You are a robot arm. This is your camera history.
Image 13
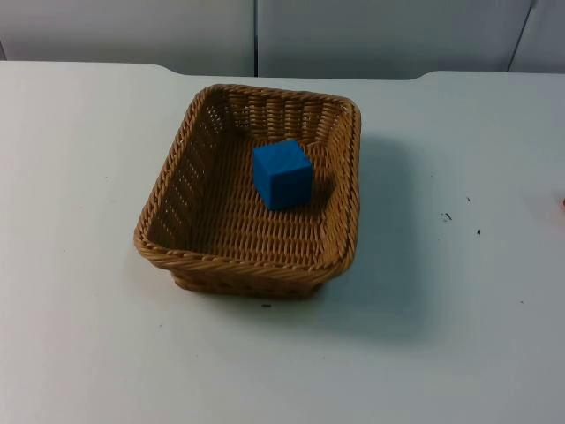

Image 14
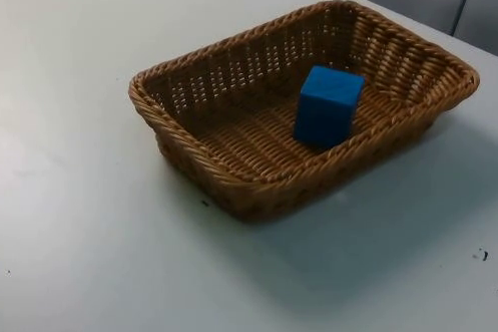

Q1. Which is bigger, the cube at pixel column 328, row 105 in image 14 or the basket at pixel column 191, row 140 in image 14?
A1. the basket

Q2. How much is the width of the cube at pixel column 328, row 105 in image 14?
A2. approximately 4.8 centimetres

